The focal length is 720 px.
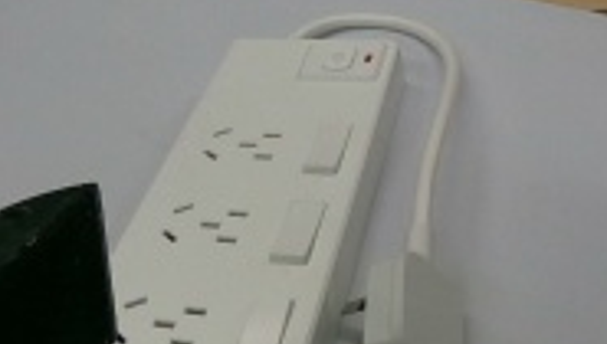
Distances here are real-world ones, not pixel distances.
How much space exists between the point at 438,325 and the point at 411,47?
182 millimetres

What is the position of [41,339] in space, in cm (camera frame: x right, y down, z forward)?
(-2.8, 1.8, 7.9)

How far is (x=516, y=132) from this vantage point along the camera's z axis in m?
0.310

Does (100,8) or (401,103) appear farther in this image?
(100,8)

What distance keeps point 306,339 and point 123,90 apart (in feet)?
0.699

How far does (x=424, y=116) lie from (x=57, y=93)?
205 millimetres

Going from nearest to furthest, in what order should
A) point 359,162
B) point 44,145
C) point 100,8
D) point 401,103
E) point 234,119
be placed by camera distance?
point 359,162 < point 234,119 < point 401,103 < point 44,145 < point 100,8

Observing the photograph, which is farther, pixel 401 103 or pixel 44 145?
pixel 44 145

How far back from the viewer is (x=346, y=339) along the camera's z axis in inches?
10.04

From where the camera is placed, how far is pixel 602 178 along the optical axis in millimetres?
282

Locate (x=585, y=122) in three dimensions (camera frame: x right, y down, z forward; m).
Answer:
(0.126, -0.022, 0.306)

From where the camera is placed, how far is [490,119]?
320 millimetres

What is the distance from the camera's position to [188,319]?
0.245 meters

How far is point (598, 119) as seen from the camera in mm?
306

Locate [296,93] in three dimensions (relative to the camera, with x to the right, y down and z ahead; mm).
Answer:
(-2, -35, 321)

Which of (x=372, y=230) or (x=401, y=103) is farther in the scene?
(x=401, y=103)

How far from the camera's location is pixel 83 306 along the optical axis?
0.087 m

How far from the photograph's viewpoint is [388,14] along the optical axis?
0.396 m

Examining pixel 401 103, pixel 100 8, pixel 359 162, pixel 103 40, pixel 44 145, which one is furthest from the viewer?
pixel 100 8

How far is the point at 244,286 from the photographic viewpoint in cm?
25.1

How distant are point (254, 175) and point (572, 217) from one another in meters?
0.127

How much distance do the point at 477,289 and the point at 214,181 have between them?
0.112 meters

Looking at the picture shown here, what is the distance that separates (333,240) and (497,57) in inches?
6.00
